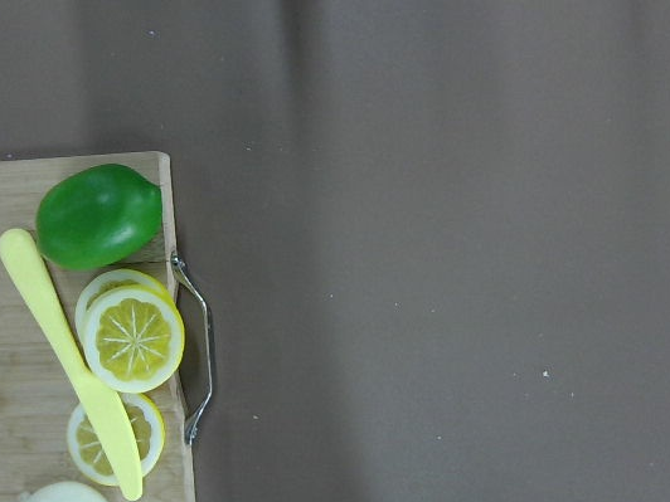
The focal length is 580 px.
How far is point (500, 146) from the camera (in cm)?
34.3
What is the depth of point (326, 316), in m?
0.352
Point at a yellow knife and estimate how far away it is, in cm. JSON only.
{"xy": [22, 259], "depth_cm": 33.7}
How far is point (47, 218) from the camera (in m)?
0.299
